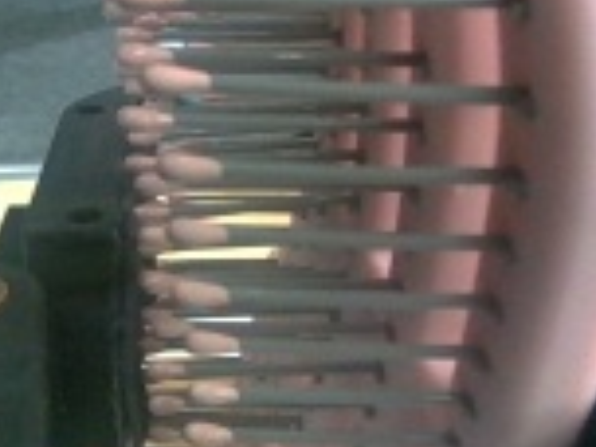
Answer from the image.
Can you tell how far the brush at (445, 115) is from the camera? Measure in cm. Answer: Approximately 6.3 cm.
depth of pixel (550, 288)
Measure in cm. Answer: Approximately 6.5 cm.
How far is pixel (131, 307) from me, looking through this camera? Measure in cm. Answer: Approximately 8.4 cm.
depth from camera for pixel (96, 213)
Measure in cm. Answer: Approximately 8.5 cm.
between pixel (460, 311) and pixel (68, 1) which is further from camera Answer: Pixel (68, 1).
